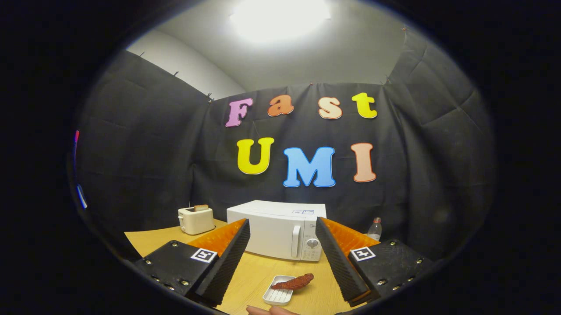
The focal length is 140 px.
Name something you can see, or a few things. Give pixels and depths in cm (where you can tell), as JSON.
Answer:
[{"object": "wooden bench", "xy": [151, 240]}, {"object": "cream toaster", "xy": [196, 220], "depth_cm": 61.8}, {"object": "black cloth wall", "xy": [144, 144]}, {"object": "clear plastic bottle", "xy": [374, 229]}, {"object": "bright ceiling light", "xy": [278, 17]}]

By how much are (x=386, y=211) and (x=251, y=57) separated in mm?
2631

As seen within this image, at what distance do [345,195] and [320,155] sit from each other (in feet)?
1.124

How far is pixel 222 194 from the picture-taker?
105.1cm

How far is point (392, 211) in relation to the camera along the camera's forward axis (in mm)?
723

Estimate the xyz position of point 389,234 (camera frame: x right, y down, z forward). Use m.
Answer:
(0.730, 0.576, 0.686)

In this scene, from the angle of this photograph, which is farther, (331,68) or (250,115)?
(331,68)

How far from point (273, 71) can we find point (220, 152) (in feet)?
6.086

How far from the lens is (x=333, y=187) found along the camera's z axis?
0.873 meters

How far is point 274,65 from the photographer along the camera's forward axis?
177.2cm

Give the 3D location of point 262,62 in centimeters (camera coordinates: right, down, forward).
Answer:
(-36.3, -179.9, 167.6)

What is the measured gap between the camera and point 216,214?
102.1 centimetres

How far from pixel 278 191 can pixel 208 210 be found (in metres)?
0.482

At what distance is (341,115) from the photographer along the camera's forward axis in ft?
3.162

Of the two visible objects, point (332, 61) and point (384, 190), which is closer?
point (384, 190)

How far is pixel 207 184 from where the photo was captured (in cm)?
110.2

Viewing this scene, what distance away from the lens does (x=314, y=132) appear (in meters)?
0.986

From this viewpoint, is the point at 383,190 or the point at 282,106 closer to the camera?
the point at 383,190
